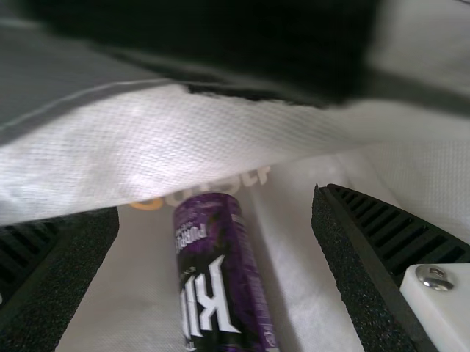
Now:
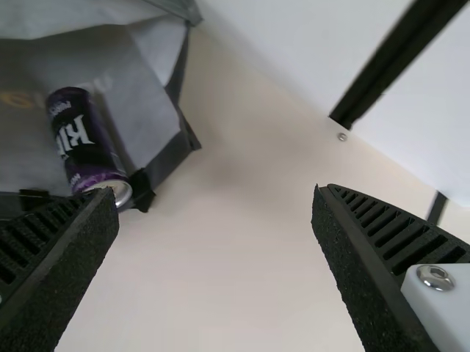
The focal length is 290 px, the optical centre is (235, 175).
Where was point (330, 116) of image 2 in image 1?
out of view
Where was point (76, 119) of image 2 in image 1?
[212, 267]
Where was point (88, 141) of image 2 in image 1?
[229, 325]
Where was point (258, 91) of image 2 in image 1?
out of view
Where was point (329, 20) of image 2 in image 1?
out of view
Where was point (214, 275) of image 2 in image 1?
out of view
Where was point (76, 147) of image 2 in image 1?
[207, 333]
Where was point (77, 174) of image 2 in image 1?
out of view
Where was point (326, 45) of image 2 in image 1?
out of view
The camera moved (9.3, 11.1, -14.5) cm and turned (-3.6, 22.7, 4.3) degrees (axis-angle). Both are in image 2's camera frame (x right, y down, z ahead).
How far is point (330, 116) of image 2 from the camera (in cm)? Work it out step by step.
Same point in image 1: out of view, so can't triangulate
Estimated depth ≈ 44.7 cm
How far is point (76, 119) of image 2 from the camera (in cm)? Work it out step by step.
Same point in image 1: (212, 267)
Lens distortion: small
With the camera's turn undone = (212, 267) rotated by (3.6, -22.7, -4.3) degrees = (95, 263)
Shift in y = 263 - 119 = 144 px
Pixels from centre = 263 - 175 = 88 px
Depth = (focal length · move down - pixels from centre · move ahead) / shift = (290 · 11.1 - 88 · (-14.5)) / 144 = (3219 - (-1276)) / 144 = 4495 / 144 = 31.2 cm
